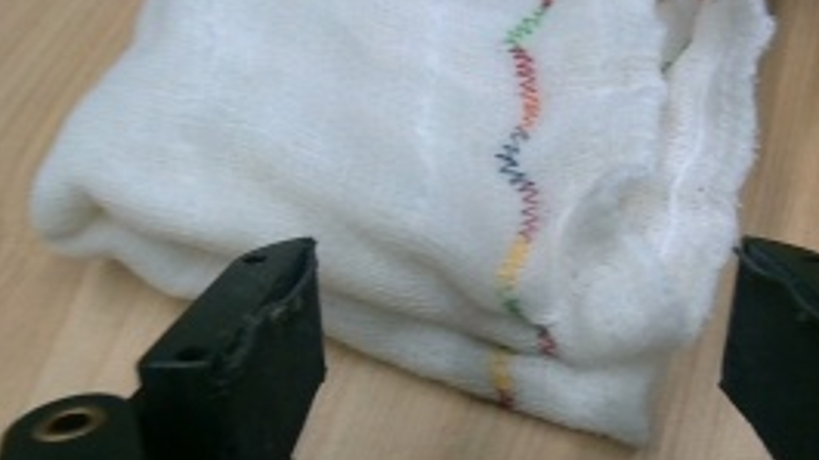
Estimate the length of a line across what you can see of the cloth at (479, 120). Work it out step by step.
Real size ≈ 13.5 cm
Opposite edges: (144, 8), (733, 206)
Size in pixels = √((733 - 144)² + (206 - 8)²) = 621 px
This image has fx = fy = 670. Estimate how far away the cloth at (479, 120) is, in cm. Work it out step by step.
Depth = focal length × real size / size in pixels = 670 × 13.5 / 621 = 14.6 cm
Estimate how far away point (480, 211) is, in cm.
12.9
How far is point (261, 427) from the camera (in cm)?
7.9
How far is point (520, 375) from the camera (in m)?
0.133
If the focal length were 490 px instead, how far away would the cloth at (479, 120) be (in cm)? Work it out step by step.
Depth = focal length × real size / size in pixels = 490 × 13.5 / 621 = 10.7 cm
